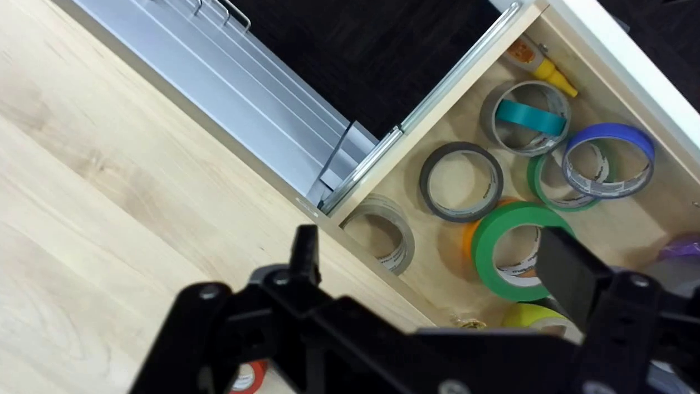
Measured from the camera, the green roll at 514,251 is 52.1 centimeters away.
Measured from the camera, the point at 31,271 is 39.5 centimeters away.
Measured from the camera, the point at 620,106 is 40.4 centimeters away.
